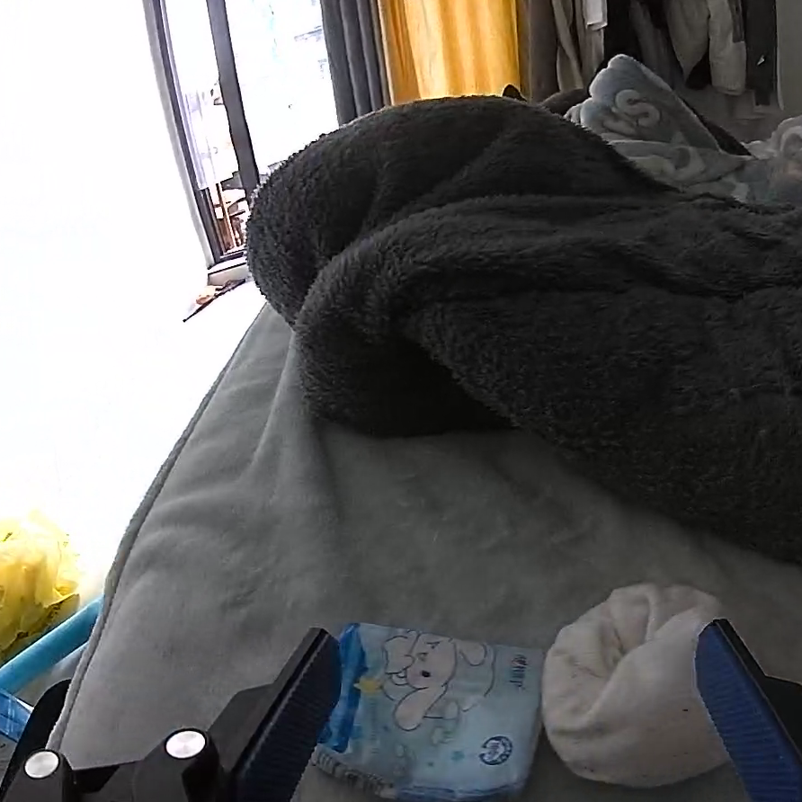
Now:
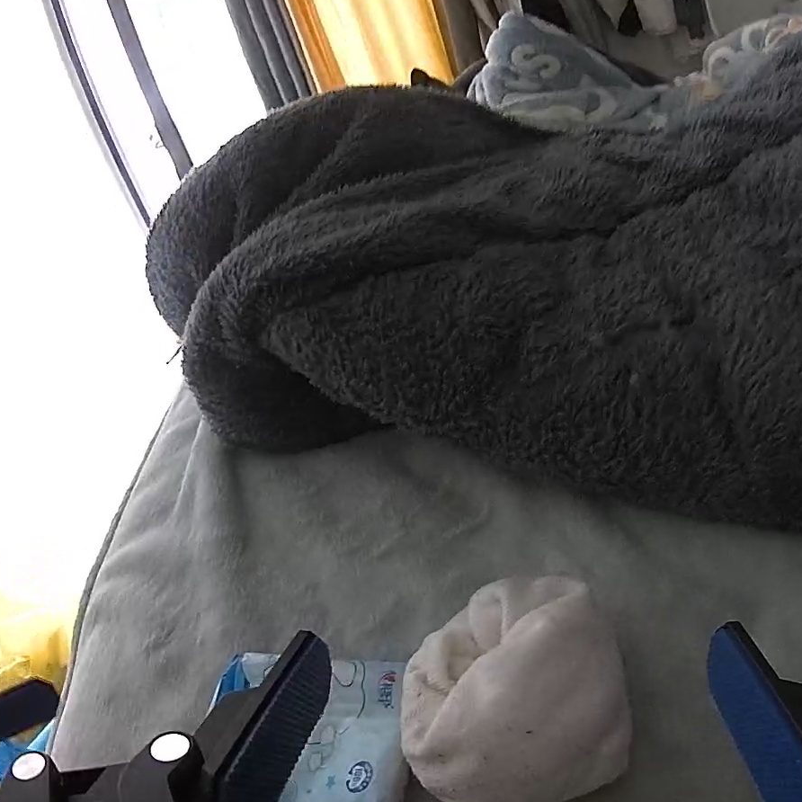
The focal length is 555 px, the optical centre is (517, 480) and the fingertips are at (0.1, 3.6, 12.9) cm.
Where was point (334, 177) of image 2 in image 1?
[485, 182]
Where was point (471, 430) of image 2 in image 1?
[607, 448]
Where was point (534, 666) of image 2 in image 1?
[691, 657]
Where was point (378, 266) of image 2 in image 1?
[545, 282]
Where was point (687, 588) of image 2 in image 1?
[766, 614]
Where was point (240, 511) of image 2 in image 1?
[333, 483]
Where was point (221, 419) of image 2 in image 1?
[327, 389]
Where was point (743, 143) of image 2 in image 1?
out of view
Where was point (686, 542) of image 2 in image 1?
[765, 575]
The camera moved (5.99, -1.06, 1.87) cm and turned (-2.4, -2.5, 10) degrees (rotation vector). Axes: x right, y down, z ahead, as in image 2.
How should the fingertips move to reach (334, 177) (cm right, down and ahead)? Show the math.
Same point in image 1: (485, 182)
Lens distortion: too large to triangulate
Depth ≈ 25.2 cm
Right of the camera ≈ -9.8 cm
Down from the camera ≈ -16.1 cm
Offset = (right, down, depth) - fingertips = (-9.8, -16.1, 25.2) - (0.1, 3.6, 12.9) = (-9.9, -19.7, 12.3) cm
Is that point where the fingertips would close? no
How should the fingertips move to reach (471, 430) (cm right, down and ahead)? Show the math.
Same point in image 1: (607, 448)
Lens distortion: small
Corrected for the turn = (607, 448) rotated by (2.4, 2.5, -10) degrees = (623, 407)
Shift in x = 623 - 471 = 152 px
Pixels from centre = 623 - 517 = 106 px
Depth = (focal length × move right - pixels from centre × move ahead) / shift = (555 × 5.99 - 106 × 1.87) / 152 = (3324.45 - 198.22) / 152 = 3126.23 / 152 = 20.6 cm
Right of the camera = (x - centre x) × depth / focal length = (471 - 517) × 20.6 / 555 = -1.7 cm
Down from the camera = (y - centre y) × depth / focal length = (430 - 480) × 20.6 / 555 = -1.9 cm
Offset = (right, down, depth) - fingertips = (-1.7, -1.9, 20.6) - (0.1, 3.6, 12.9) = (-1.8, -5.5, 7.7) cm
Is that point where the fingertips would close? no
